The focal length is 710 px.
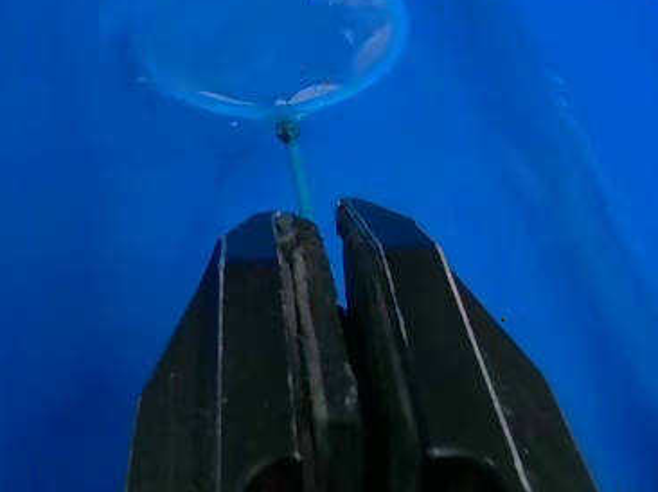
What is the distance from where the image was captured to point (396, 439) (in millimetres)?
62

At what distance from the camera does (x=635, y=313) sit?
0.192 m

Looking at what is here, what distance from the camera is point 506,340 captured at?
68 mm

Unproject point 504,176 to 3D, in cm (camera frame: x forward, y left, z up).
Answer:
(20.6, -5.0, 2.0)

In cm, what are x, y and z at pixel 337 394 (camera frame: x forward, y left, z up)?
(6.3, -0.1, -1.3)

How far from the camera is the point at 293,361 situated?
0.064m

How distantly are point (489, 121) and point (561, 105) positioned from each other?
0.021 metres

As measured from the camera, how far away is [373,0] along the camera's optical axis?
0.189 m

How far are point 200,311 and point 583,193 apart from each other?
0.159m

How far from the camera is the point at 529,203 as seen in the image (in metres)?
0.205

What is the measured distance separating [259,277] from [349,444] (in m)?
0.019

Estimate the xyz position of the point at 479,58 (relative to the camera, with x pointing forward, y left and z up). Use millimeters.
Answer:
(223, -48, 60)

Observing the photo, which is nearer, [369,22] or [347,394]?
[347,394]

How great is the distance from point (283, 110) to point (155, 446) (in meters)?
0.133

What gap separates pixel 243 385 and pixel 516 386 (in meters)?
0.024

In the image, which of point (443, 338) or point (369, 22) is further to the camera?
point (369, 22)

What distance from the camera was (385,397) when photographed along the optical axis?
0.210 feet

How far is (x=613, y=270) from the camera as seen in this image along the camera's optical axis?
0.196 meters

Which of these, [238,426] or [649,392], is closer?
[238,426]

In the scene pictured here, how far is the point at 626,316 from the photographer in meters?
0.194

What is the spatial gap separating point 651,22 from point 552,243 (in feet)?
0.207
